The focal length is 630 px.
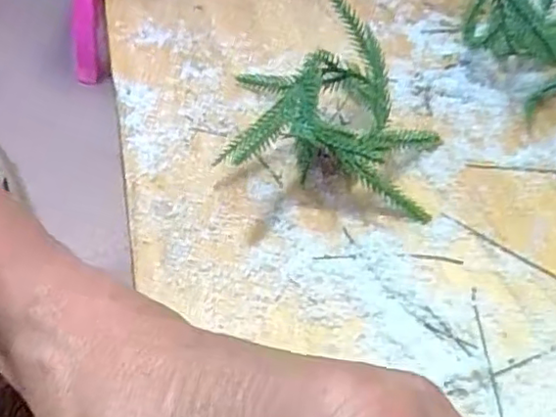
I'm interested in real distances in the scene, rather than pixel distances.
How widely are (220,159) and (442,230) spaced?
0.124m

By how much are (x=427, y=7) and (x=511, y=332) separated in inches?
10.94

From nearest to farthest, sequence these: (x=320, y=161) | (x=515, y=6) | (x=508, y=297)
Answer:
(x=508, y=297), (x=320, y=161), (x=515, y=6)

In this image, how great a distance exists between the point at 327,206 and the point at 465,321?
0.300 ft

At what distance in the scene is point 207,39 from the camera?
1.460ft

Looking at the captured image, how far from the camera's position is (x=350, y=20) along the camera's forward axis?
342 millimetres

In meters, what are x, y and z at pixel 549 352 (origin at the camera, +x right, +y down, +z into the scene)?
(0.118, 0.063, 0.270)

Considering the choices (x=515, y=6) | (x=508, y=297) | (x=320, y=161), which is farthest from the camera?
(x=515, y=6)

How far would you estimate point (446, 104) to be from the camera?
387 mm

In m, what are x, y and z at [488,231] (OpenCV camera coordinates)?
(0.109, 0.012, 0.319)

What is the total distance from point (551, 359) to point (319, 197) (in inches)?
5.35

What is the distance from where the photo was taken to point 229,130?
367mm

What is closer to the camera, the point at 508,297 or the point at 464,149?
the point at 508,297

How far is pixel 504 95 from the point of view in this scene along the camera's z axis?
15.47 inches

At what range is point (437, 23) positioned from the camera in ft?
1.472

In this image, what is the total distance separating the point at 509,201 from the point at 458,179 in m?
0.029

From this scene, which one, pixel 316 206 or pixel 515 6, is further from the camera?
pixel 515 6

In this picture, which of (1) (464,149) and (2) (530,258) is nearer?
(2) (530,258)

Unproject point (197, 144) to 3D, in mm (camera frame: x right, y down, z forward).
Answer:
(-46, -37, 359)

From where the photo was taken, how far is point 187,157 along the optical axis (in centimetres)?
35.3

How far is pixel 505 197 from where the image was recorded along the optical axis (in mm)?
334

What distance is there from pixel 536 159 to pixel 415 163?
0.072 meters

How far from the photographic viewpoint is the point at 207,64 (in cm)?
41.9
